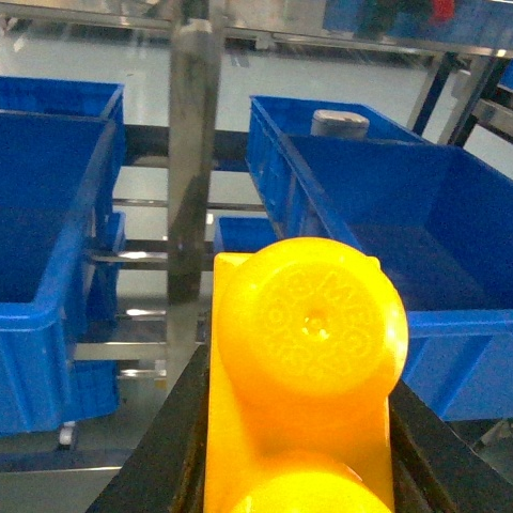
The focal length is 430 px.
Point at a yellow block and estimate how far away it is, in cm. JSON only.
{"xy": [309, 350], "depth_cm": 6.5}
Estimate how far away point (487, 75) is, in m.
1.052
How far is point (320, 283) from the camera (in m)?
0.066
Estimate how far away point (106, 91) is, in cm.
106.6
